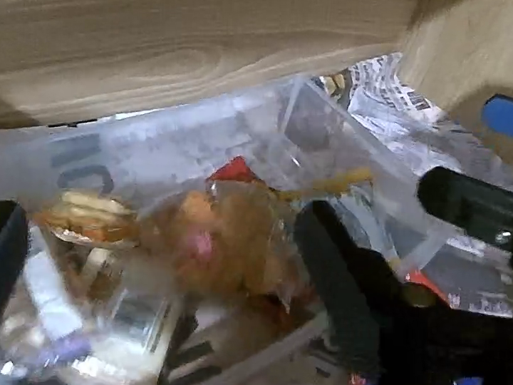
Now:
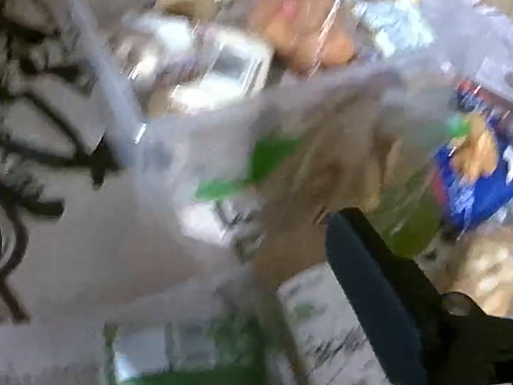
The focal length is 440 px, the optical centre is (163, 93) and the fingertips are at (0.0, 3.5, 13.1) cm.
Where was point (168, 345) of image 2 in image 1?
out of view
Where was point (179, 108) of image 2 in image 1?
[75, 381]
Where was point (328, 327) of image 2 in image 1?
out of view
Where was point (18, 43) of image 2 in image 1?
out of view
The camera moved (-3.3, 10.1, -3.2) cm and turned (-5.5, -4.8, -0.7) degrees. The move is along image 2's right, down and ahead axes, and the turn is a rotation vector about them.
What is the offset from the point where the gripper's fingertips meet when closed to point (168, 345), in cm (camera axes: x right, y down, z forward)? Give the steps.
Match in image 1: out of view, so can't triangulate
Depth ≈ 14.1 cm
Right of the camera ≈ 0.2 cm
Down from the camera ≈ 9.2 cm
Offset = (right, down, depth) - fingertips = (0.2, 9.2, 14.1) - (0.0, 3.5, 13.1) = (0.2, 5.7, 1.0) cm
Between the fingers? no
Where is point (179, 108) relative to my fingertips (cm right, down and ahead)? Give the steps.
Match in image 1: (75, 381)
Lens distortion: too large to triangulate
Depth ≈ 21.0 cm
Right of the camera = (x - centre x) * depth / focal length = (179 - 163) * 21.0 / 440 = 0.8 cm
Down from the camera = (y - centre y) * depth / focal length = (108 - 93) * 21.0 / 440 = 0.7 cm
Offset = (right, down, depth) - fingertips = (0.8, 0.7, 21.0) - (0.0, 3.5, 13.1) = (0.8, -2.8, 7.9) cm
Between the fingers? no
